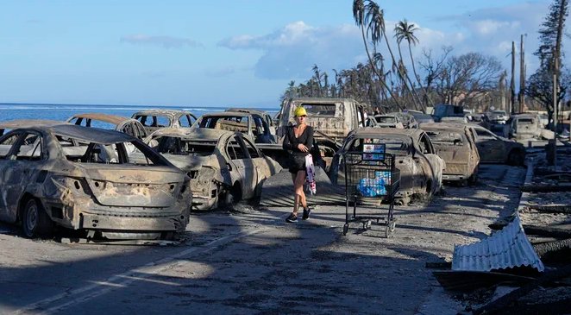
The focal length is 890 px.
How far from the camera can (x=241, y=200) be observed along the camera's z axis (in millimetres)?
15594

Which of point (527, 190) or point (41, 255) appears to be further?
point (527, 190)

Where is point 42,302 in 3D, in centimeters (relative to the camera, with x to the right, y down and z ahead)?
(-206, 123, 758)

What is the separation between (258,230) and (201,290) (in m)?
4.51

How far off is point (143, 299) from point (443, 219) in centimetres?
789

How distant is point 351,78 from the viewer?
78.3 m

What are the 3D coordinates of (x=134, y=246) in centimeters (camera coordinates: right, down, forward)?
(-184, 109, 1093)

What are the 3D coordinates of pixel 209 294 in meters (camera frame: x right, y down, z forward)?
(-0.70, 1.25, 8.15)

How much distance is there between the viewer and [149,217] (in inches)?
428

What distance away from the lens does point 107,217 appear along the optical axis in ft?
34.7

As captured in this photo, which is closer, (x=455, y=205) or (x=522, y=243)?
(x=522, y=243)

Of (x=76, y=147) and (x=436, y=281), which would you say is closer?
(x=436, y=281)

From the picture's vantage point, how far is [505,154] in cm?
3080

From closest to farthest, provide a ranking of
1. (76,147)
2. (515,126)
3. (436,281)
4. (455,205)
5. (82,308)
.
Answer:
1. (82,308)
2. (436,281)
3. (76,147)
4. (455,205)
5. (515,126)

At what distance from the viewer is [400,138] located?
1698 cm

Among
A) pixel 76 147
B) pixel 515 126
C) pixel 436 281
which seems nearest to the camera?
pixel 436 281

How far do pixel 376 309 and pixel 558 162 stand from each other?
80.4 feet

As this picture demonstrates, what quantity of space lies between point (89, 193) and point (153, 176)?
2.68 ft

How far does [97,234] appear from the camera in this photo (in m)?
10.8

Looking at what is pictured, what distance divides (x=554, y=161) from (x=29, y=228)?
2000cm

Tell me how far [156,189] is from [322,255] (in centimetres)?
220

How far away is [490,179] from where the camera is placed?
25.1 m

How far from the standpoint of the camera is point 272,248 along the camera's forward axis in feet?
36.4
